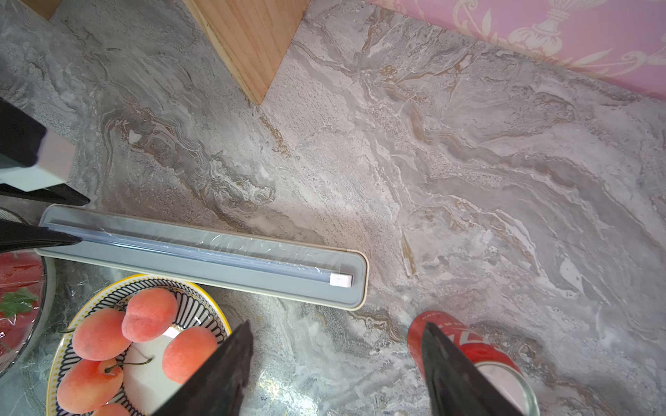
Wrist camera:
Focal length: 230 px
If I flick the plate near (146,389) sideways toward whichever left-or-right border of the image is farthest, does it go left or right? right
To get the marble closer to the gripper, should someone slide it right or left in the camera image? left
Which direction, left or right, do you sweep the marble to get it farther from the gripper, as the camera sees it? right
